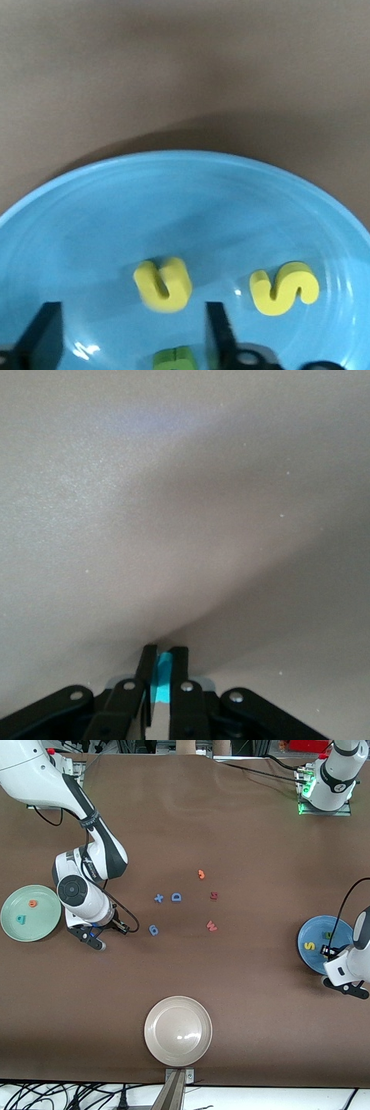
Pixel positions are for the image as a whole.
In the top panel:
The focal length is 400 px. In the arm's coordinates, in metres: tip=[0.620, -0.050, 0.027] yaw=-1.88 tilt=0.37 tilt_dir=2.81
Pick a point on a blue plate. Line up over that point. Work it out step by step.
Blue plate: at (84, 228)
Spot straight below the gripper: (135, 287)
Error right in the picture ≈ -0.020 m
Error up in the picture ≈ 0.031 m
Picture right, in the arm's axes = (cos(yaw), sin(yaw)) = (cos(-1.88), sin(-1.88)) = (-0.304, -0.953)
Picture up, in the arm's axes = (-sin(yaw), cos(yaw)) = (0.953, -0.304)
Move = error right * picture right + error up * picture up = -0.020 * (-0.304, -0.953) + 0.031 * (0.953, -0.304) = (0.036, 0.010) m
Target = tip + move = (0.620, -0.050) + (0.036, 0.010) = (0.656, -0.040) m
Length of the move = sqrt(0.036^2 + 0.010^2) = 0.037 m
Lined up before moving (within 0.02 m)? 0.037 >= 0.02, so no
